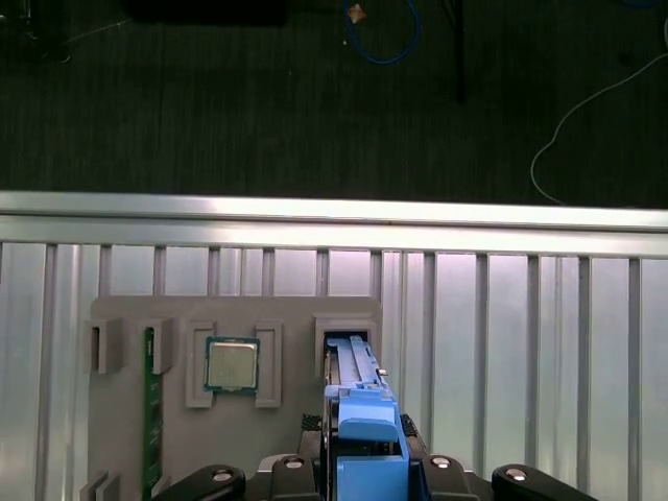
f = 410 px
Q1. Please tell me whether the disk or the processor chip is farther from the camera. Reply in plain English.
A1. The processor chip.

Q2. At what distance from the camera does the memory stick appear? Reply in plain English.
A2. 27.7 centimetres from the camera.

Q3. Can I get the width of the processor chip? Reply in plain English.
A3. The processor chip: about 3.5 centimetres.

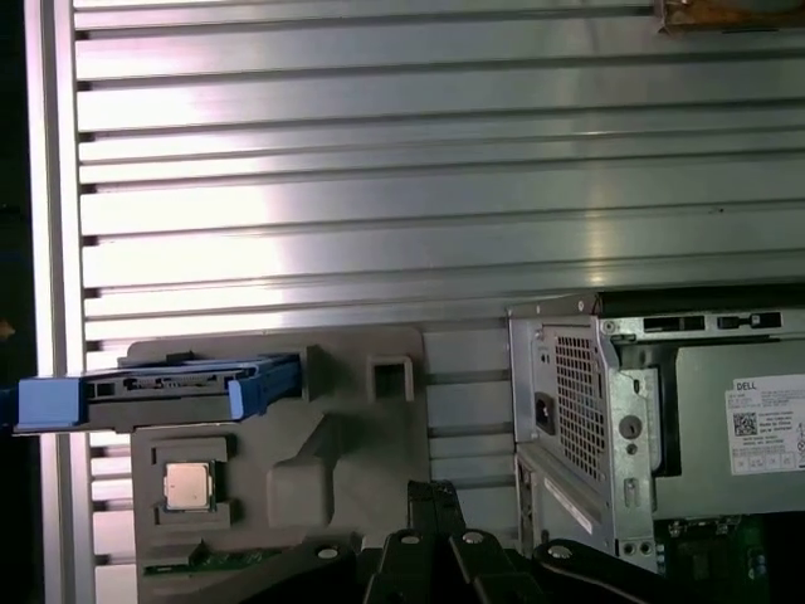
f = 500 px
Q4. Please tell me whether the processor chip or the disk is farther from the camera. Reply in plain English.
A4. The processor chip.

